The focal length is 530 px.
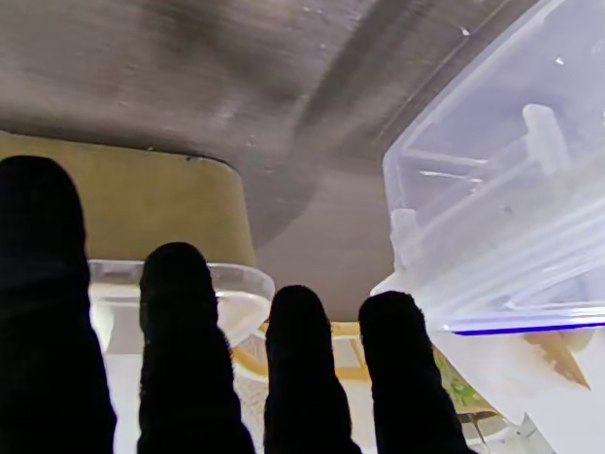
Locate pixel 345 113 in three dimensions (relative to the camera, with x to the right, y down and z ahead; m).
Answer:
(0.016, -0.043, 0.196)

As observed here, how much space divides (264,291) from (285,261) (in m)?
0.133

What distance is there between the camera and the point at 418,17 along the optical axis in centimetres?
15.6

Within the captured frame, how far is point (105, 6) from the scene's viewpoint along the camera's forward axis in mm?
134

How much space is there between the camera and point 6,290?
0.093 metres

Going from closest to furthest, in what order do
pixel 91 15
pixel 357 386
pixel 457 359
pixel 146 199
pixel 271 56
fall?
pixel 91 15 → pixel 271 56 → pixel 146 199 → pixel 357 386 → pixel 457 359

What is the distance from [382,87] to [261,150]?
0.177 ft

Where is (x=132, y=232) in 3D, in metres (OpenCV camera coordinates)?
(-0.059, 0.002, 0.182)

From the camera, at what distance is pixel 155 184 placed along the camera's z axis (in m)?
0.196

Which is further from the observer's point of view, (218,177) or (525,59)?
(218,177)

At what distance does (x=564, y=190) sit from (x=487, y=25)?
6.2 cm

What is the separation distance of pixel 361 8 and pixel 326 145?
7.2 centimetres

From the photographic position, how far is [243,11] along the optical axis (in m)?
0.143

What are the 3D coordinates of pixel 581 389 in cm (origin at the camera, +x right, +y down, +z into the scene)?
(35.8, 20.8, 70.4)

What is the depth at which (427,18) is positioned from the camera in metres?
0.157

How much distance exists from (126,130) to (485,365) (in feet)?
1.842

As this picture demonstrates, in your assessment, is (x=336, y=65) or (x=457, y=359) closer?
(x=336, y=65)

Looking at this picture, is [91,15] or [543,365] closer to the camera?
[91,15]

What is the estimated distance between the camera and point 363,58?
0.555ft

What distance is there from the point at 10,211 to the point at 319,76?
0.112m

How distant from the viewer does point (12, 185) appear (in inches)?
3.51

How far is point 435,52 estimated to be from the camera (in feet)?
0.563

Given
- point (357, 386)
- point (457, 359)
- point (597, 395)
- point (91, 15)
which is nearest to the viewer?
point (91, 15)
